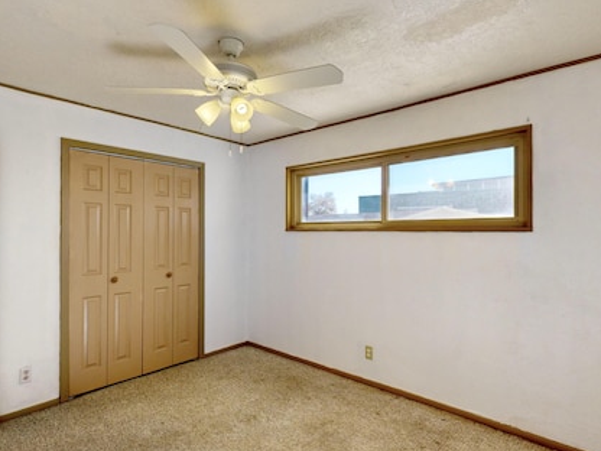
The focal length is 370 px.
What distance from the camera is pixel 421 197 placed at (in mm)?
3018

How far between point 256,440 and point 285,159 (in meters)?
2.65

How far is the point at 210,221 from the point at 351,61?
7.92 feet

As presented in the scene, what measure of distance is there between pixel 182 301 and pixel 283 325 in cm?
110

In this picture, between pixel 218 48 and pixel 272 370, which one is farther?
pixel 272 370

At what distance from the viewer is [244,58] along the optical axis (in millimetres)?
2203

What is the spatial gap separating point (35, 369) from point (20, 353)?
0.17 meters

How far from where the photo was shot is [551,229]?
2.32m

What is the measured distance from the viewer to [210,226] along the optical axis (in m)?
4.06

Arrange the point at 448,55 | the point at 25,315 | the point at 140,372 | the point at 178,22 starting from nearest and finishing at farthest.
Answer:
1. the point at 178,22
2. the point at 448,55
3. the point at 25,315
4. the point at 140,372

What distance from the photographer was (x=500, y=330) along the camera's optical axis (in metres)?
2.51

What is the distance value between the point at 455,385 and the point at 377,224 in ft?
4.53

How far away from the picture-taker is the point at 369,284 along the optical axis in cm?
326

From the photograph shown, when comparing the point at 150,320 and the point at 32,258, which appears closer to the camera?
the point at 32,258

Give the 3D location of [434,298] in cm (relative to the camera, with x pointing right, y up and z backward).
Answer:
(103, -56, -285)

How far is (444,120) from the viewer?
9.21ft

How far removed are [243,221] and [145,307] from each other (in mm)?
1464

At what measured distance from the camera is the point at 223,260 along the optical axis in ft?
13.7

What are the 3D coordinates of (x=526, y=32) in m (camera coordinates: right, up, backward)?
(1.17, 1.00, -1.94)

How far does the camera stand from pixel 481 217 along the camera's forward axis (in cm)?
268

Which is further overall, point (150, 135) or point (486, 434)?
point (150, 135)

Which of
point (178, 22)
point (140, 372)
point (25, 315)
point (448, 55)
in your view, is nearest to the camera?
point (178, 22)

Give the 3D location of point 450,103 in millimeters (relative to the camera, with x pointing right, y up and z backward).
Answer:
(1116, 909, -2777)
